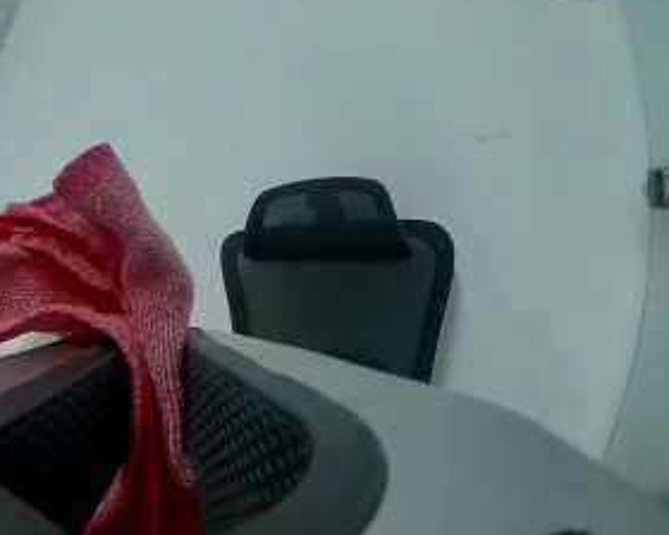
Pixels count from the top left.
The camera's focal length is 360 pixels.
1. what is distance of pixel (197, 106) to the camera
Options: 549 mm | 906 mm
906 mm
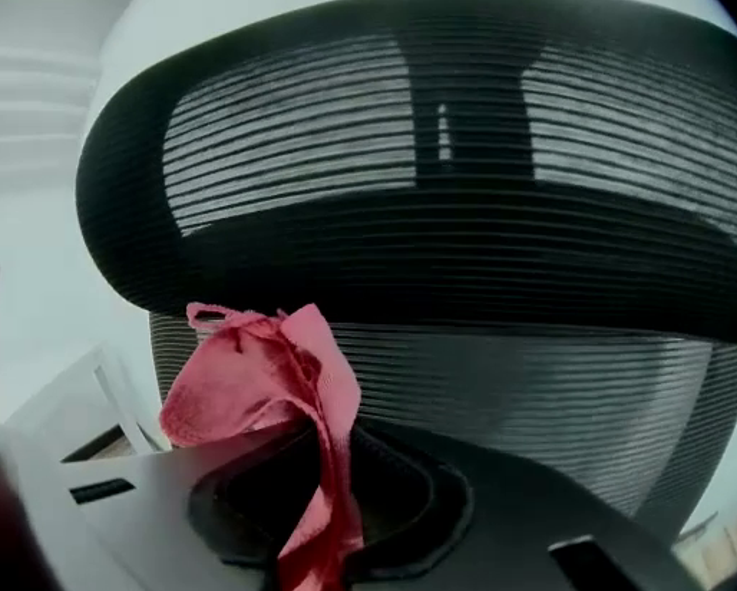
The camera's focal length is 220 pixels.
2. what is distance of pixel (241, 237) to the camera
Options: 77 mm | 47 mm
77 mm
